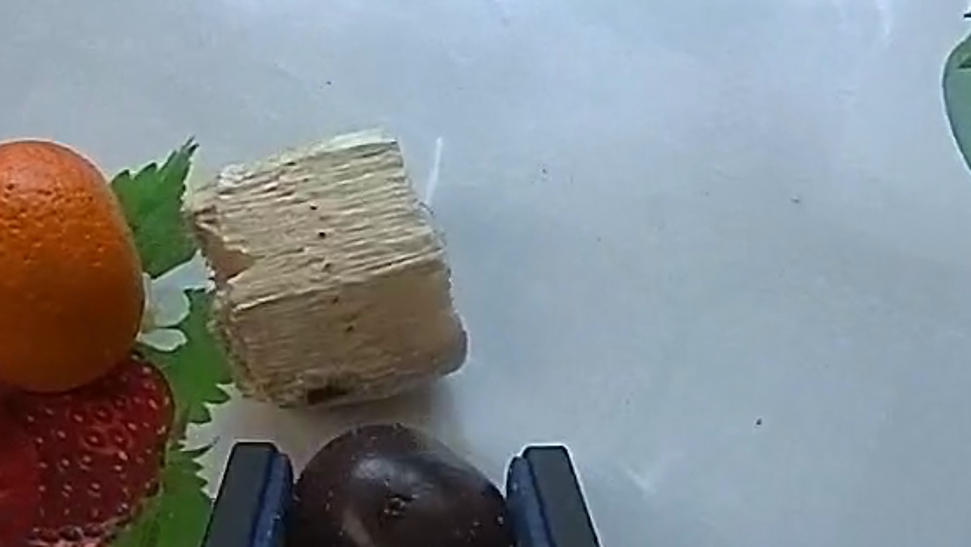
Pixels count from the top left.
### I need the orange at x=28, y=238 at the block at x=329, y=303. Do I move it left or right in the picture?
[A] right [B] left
A

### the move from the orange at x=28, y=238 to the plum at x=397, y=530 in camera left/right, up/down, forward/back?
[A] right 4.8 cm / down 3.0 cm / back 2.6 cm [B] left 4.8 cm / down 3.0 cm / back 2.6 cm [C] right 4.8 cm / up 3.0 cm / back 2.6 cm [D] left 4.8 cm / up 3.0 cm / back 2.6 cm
A

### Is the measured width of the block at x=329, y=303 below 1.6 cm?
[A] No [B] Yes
A

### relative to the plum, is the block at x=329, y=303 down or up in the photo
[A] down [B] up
B

